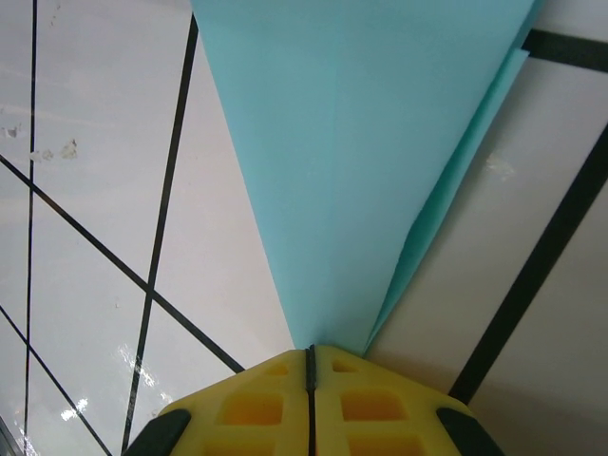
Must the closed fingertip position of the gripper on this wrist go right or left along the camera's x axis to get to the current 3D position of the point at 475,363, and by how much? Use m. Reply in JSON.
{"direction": "right", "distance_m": 0.032}

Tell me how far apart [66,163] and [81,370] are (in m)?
0.099

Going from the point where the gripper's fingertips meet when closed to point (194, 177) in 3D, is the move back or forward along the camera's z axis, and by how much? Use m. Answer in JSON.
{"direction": "forward", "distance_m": 0.019}

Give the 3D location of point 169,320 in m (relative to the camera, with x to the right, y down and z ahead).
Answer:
(-0.047, 0.031, 0.131)

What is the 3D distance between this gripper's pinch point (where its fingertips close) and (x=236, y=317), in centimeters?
3.0

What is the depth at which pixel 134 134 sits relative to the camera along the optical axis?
0.126 m

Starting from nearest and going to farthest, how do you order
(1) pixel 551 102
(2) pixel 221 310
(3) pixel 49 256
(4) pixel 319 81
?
(1) pixel 551 102 < (4) pixel 319 81 < (2) pixel 221 310 < (3) pixel 49 256

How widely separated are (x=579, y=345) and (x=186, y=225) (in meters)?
0.102

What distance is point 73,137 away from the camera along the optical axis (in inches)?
5.91

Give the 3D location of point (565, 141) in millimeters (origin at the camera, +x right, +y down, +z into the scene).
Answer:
(42, -15, 60)

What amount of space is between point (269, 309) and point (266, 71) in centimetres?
6.1

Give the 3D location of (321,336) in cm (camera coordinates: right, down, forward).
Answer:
(0.4, 2.6, 9.3)

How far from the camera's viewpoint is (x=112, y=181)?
0.455ft

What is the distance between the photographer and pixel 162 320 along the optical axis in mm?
133

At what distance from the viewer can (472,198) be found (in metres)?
0.069

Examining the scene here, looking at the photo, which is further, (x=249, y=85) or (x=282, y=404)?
(x=249, y=85)

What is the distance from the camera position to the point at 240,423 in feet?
0.236

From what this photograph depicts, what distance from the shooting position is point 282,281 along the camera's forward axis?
9.8 centimetres

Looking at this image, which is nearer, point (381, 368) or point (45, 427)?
point (381, 368)

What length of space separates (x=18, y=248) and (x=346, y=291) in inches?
7.99

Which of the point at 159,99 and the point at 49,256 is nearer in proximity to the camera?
the point at 159,99

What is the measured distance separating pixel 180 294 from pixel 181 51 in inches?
2.97

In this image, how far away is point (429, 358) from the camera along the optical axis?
7.9cm

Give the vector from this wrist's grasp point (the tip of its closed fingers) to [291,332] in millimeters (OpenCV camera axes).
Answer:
(-5, -8, 6)

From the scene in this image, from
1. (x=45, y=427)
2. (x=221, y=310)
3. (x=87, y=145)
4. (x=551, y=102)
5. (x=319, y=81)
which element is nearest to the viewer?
(x=551, y=102)

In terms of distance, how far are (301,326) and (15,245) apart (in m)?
0.193

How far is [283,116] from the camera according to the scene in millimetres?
88
